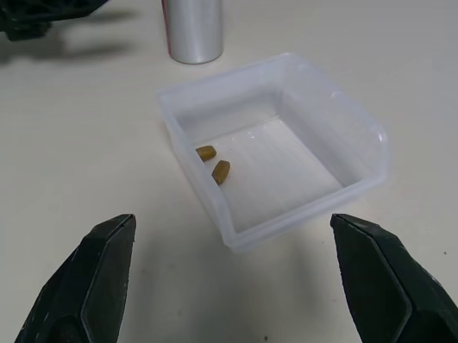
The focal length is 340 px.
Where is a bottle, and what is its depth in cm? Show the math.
Location: (192, 21)
Opposite edges: (166, 31), (222, 31)
Span in the image = 222 - 166 = 56 px
Real span ~ 5.1 cm
Distance from the camera = focal length * real span / span in the image = 340 * 5.1 / 56 = 31.0 cm
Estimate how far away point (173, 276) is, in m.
0.187
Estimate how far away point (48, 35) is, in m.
0.367
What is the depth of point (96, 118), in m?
0.275
